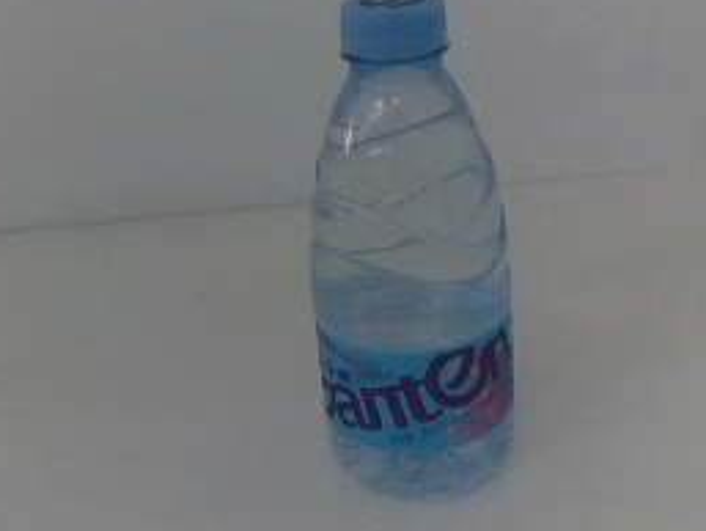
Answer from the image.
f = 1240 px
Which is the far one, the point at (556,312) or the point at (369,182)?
point at (556,312)
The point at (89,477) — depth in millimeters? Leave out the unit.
442
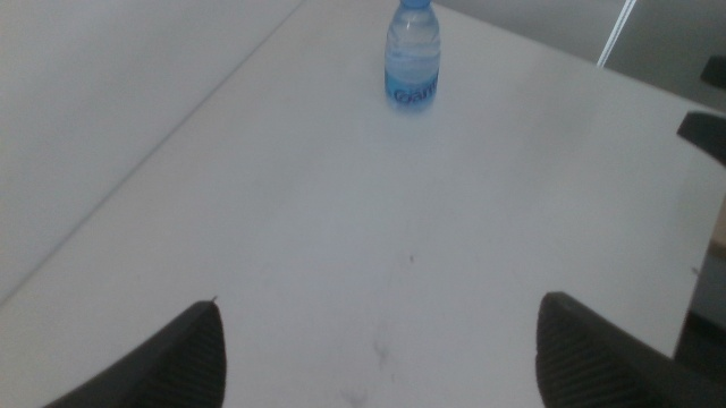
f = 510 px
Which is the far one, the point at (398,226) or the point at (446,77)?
point at (446,77)
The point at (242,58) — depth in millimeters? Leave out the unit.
723
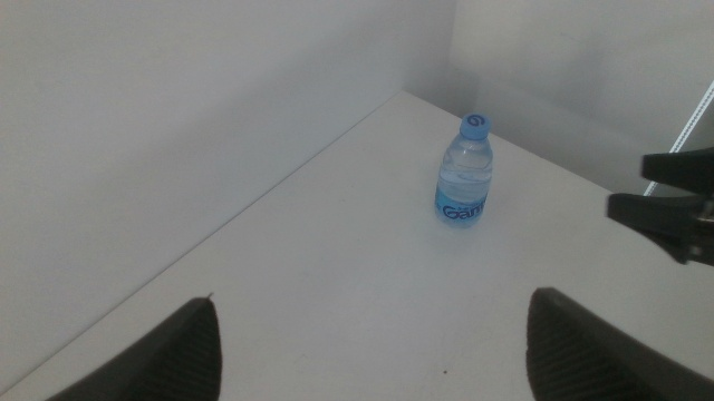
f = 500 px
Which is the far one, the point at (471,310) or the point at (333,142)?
point at (333,142)
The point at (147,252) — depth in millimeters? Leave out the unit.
623
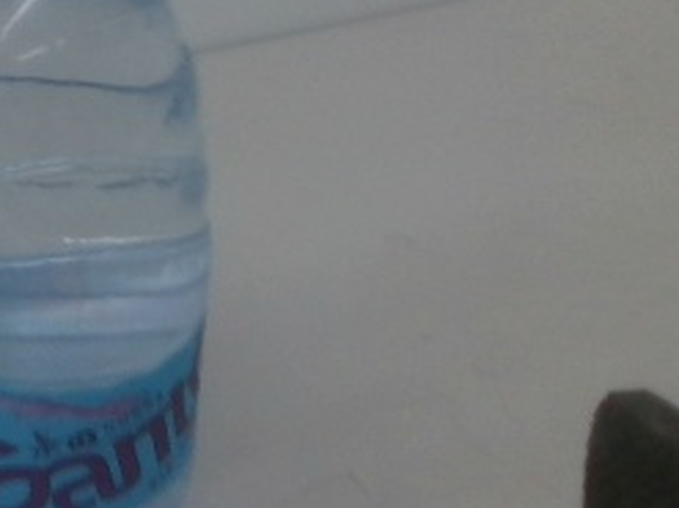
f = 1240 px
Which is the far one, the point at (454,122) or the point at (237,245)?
point at (454,122)
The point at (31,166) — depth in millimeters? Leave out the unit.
212
